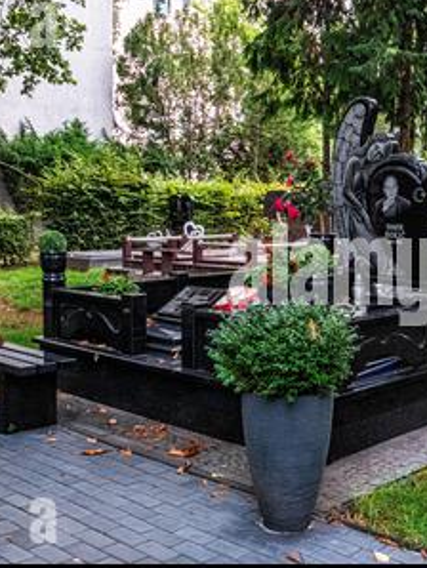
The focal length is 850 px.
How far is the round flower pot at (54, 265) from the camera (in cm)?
847.7
